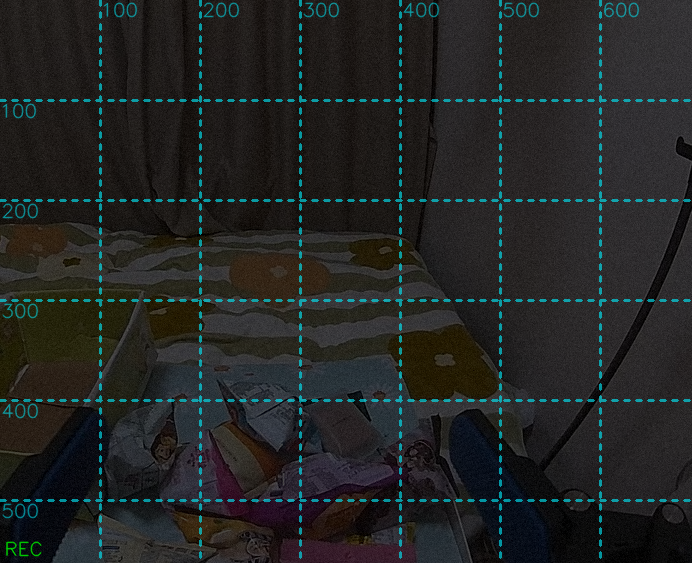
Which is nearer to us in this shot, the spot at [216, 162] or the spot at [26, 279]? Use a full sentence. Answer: Looking at the spot at [216, 162] and the spot at [26, 279], the camera sits closer to the spot at [26, 279].
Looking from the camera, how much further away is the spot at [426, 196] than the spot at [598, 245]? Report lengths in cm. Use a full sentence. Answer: Behind the spot at [598, 245], at a greater camera distance, sits the spot at [426, 196], by 87.5 centimetres.
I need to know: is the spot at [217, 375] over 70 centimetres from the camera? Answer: no
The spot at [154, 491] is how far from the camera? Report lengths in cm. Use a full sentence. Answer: The estimated depth of the spot at [154, 491] from the camera is 37.4 centimetres.
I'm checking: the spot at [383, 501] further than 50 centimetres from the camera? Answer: no
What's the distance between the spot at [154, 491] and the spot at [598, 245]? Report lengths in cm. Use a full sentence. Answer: The actual distance between the spot at [154, 491] and the spot at [598, 245] is close to 88.9 centimetres.
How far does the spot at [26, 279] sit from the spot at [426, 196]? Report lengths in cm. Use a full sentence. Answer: From the spot at [426, 196] to the spot at [26, 279] it is 150.5 centimetres.
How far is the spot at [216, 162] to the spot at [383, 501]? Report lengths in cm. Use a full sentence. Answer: The distance of the spot at [216, 162] from the spot at [383, 501] is about 135.3 centimetres.
